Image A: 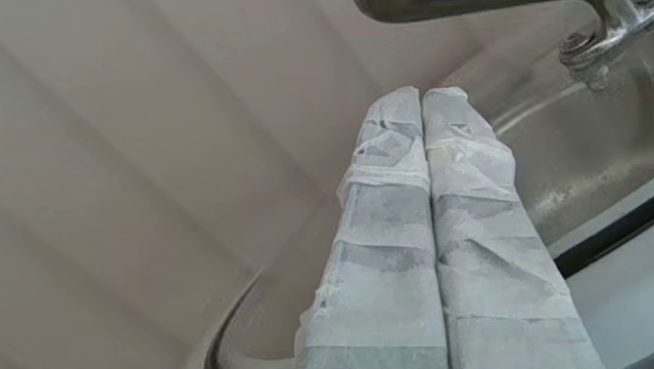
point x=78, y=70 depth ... 36.0 cm
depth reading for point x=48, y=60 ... 35.3 cm
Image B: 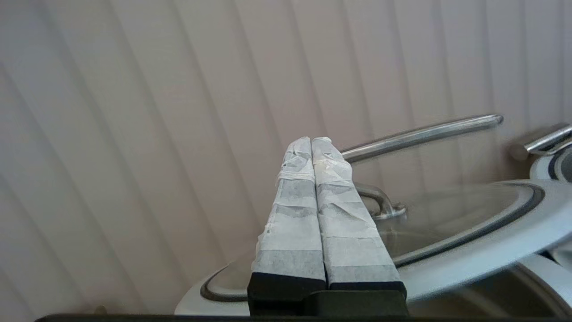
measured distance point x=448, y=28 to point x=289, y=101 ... 26.3 cm
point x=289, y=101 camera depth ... 41.7 cm
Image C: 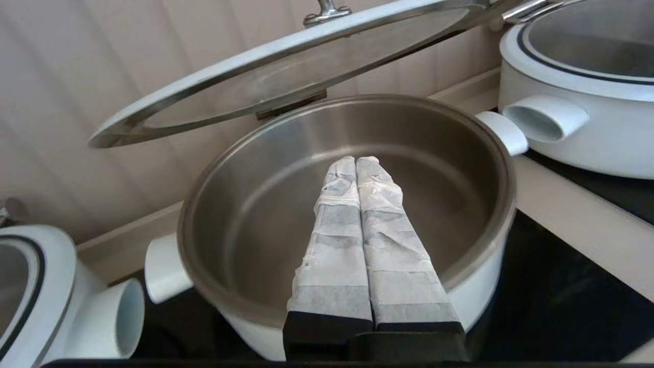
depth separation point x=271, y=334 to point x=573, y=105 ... 12.9 cm
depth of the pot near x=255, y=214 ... 41.5 cm
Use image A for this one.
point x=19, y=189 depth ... 38.3 cm
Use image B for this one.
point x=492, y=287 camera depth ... 32.3 cm
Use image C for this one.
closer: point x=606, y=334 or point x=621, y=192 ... point x=606, y=334
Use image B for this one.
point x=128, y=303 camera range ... 46.3 cm
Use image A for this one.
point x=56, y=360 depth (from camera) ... 44.6 cm
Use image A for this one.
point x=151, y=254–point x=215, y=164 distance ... 7.3 cm
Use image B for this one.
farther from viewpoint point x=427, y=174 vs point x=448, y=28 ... point x=427, y=174
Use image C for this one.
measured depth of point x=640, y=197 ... 35.6 cm
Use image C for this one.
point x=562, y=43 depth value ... 47.1 cm
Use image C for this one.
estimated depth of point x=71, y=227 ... 47.3 cm
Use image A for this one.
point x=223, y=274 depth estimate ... 45.6 cm
